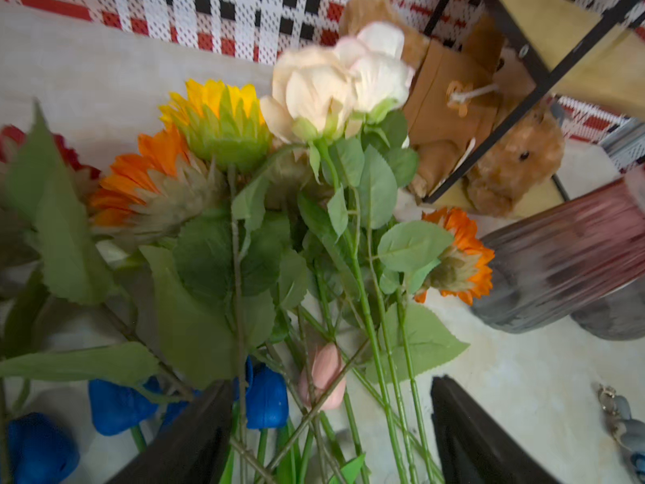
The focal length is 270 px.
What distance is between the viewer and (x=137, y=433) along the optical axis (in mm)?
175

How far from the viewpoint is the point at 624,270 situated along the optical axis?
194 millimetres

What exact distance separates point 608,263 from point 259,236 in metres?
0.26

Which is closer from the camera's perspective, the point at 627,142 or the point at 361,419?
the point at 361,419

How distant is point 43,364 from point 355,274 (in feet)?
0.54

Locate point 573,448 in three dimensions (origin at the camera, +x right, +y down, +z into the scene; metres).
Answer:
(0.248, 0.191, 0.261)

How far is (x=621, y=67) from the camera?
0.858 ft

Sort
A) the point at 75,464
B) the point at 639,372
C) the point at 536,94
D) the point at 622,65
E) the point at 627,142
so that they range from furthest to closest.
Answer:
the point at 627,142 → the point at 639,372 → the point at 622,65 → the point at 536,94 → the point at 75,464

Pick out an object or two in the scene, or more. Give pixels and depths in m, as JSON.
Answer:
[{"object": "pink tulip", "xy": [323, 374], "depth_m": 0.200}, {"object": "orange sunflower", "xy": [149, 180], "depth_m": 0.172}, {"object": "cream roses", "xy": [338, 83], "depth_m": 0.187}, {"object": "yellow sunflower", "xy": [220, 117], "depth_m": 0.186}, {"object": "blue tulips", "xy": [267, 398], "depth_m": 0.186}]

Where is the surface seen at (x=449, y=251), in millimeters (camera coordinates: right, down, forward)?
(112, 8, 237)

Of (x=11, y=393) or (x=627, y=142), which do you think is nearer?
(x=11, y=393)

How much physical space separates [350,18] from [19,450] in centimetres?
39.2

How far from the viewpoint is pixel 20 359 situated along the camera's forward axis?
11.8 centimetres

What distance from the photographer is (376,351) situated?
0.19 meters

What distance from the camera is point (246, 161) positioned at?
20.9 cm

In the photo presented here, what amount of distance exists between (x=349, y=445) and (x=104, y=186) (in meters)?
0.24

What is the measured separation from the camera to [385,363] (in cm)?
22.5

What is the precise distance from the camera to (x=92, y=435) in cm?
18.0
